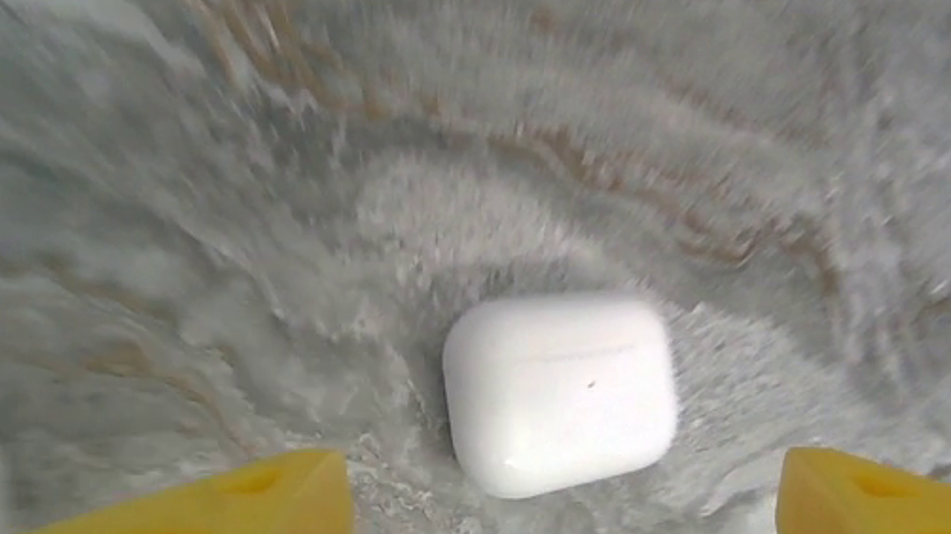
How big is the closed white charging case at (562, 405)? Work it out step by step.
Physical size: about 4.4 cm
Endpoints: (547, 294), (574, 485)
Size in pixels = sqrt((574 - 547)^2 + (485 - 294)^2) = 193 px
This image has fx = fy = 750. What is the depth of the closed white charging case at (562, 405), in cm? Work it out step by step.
Distance = focal length * physical size / size in pixels = 750 * 4.4 / 193 = 17.1 cm
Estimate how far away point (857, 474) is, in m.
0.076
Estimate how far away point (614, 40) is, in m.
0.233
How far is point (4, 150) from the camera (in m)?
0.143
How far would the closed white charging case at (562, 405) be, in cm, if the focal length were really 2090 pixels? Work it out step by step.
Distance = focal length * physical size / size in pixels = 2090 * 4.4 / 193 = 47.6 cm
